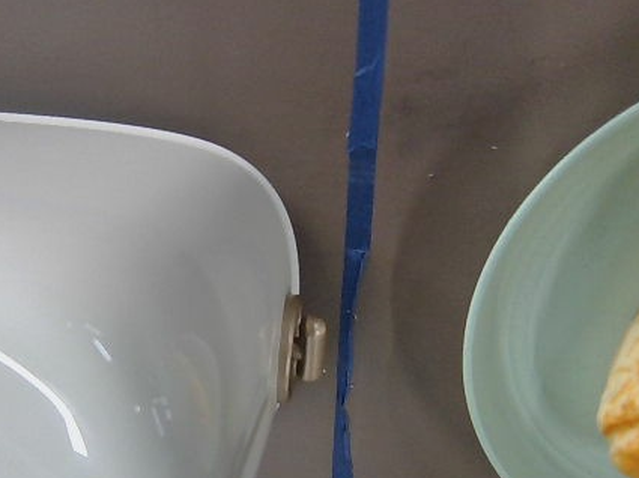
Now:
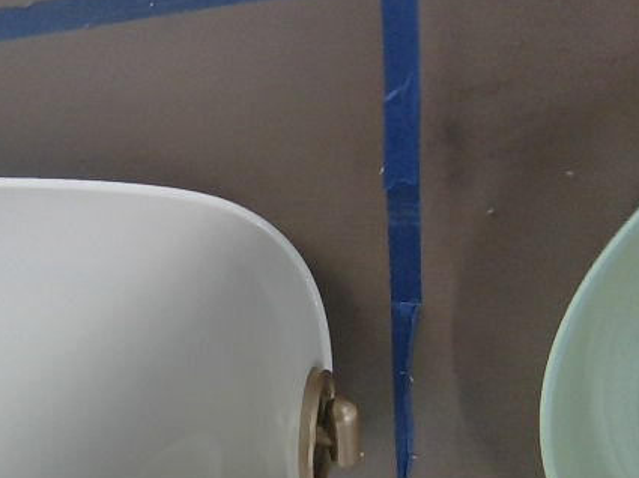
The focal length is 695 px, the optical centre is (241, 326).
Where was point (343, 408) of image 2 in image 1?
[315, 323]
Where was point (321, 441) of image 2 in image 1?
[294, 354]
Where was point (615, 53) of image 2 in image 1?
[536, 54]
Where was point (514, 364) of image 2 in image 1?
[441, 305]
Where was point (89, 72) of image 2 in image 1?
[96, 26]
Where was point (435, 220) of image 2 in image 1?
[387, 180]
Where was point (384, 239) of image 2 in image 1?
[344, 194]
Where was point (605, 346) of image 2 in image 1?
[514, 289]
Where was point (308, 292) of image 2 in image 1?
[282, 232]
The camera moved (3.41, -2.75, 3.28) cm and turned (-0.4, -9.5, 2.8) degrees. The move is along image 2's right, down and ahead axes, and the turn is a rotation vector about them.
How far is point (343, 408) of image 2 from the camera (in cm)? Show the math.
Same point in image 1: (315, 323)
Lens distortion: small
Corrected for the turn = (315, 323) rotated by (0.4, 9.5, -2.8) degrees = (434, 311)
Shift in y = 311 - 408 = -97 px
Pixels from centre = 311 - 326 = -15 px
Depth = (focal length * move down - pixels from centre * move ahead) / shift = (695 * (-2.75) - (-15) * 3.28) / (-97) = (-1911.25 - (-49.2)) / (-97) = -1862.05 / (-97) = 19.2 cm
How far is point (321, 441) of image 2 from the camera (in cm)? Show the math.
Same point in image 1: (294, 354)
Lens distortion: small
Corrected for the turn = (294, 354) rotated by (0.4, 9.5, -2.8) degrees = (414, 344)
Shift in y = 344 - 441 = -97 px
Pixels from centre = 344 - 326 = 18 px
Depth = (focal length * move down - pixels from centre * move ahead) / shift = (695 * (-2.75) - 18 * 3.28) / (-97) = (-1911.25 - 59.04) / (-97) = -1970.29 / (-97) = 20.3 cm
